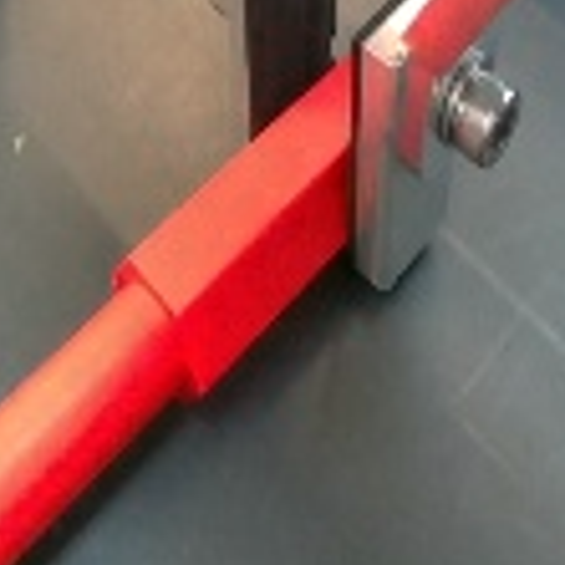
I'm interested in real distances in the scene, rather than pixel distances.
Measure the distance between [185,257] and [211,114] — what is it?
42 millimetres

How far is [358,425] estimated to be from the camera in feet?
0.43

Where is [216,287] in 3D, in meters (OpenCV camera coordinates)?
(-0.011, 0.001, 0.128)

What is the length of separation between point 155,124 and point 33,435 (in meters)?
0.06

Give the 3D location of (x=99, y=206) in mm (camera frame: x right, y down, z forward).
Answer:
(-35, -11, 152)

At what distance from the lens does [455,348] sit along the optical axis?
0.14m

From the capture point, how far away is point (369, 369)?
0.452 ft

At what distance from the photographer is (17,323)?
0.14 meters

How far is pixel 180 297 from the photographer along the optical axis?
0.13 m

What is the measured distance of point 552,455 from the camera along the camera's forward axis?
0.13 meters

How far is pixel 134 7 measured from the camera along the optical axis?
179 millimetres

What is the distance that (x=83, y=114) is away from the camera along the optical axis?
16.3cm

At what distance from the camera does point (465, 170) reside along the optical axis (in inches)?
6.31

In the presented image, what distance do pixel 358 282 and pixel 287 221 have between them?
1.9 centimetres

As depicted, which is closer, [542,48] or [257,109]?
[257,109]

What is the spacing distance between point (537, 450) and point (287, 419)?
4.2 cm

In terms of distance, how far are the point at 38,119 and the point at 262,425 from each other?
6.9 centimetres

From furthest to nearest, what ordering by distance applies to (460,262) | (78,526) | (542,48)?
1. (542,48)
2. (460,262)
3. (78,526)

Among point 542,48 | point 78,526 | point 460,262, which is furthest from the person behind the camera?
point 542,48

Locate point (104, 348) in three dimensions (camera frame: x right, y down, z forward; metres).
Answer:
(-0.028, 0.008, 0.126)

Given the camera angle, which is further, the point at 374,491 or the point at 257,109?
the point at 257,109

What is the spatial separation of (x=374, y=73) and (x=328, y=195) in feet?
0.08

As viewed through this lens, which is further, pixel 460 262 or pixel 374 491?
pixel 460 262
